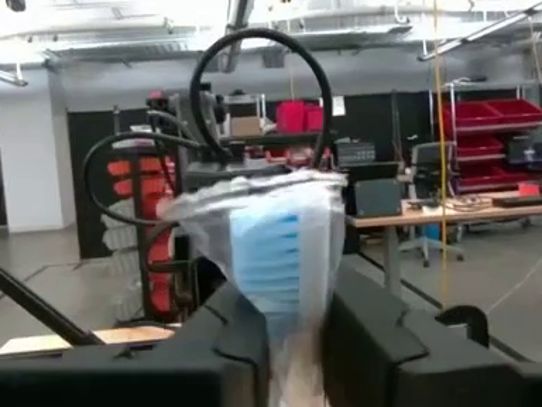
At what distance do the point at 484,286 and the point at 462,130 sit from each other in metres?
2.114

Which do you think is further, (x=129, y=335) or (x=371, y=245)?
(x=371, y=245)

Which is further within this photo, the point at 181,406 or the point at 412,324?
the point at 412,324

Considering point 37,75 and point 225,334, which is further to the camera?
point 37,75

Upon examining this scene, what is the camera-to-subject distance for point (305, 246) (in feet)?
0.249

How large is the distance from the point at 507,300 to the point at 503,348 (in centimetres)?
74.7

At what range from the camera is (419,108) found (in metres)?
5.108

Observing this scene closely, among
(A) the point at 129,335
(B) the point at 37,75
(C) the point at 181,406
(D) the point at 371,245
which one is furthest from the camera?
(B) the point at 37,75

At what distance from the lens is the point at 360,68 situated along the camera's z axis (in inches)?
207.31

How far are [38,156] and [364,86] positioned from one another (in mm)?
3933

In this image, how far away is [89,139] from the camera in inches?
190.48

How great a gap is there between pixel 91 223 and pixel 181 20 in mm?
2299

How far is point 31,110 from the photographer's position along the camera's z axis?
16.986 ft

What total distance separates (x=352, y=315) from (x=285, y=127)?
2.337 m

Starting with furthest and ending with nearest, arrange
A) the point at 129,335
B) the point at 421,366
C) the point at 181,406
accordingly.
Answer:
the point at 129,335
the point at 421,366
the point at 181,406

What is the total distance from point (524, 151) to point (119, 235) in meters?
4.175

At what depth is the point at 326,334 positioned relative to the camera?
0.086 metres

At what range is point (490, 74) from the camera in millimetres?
5375

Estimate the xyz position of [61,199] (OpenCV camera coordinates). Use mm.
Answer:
(-2531, -43, 5320)

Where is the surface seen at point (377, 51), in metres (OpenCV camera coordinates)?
(1.229, -1.765, 5.281)

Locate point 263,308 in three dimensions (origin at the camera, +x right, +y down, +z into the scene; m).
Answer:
(-0.001, 0.018, 0.078)

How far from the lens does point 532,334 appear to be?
268.3 cm

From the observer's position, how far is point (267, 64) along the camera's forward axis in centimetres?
517.2
